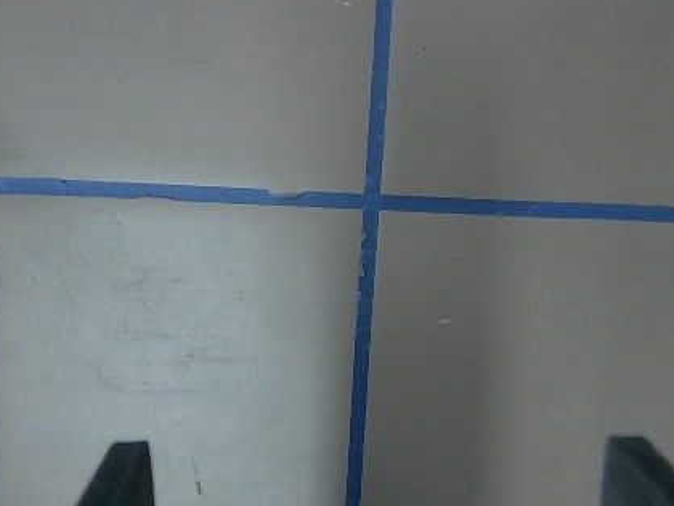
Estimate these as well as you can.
Q: I'd like to know which is nearer the camera: the spot at pixel (660,503) or the spot at pixel (347,331).
A: the spot at pixel (660,503)
Q: what is distance of the spot at pixel (560,291) to the camera
A: 47.7 cm
Q: Give the depth of the spot at pixel (400,2) relative to the camera.
A: 44.8 cm
Q: Depth of the spot at pixel (673,236) from the viewer?
A: 47.4 cm
Q: From where this photo was taken, how far away is the spot at pixel (434,127)?
A: 46.0 cm
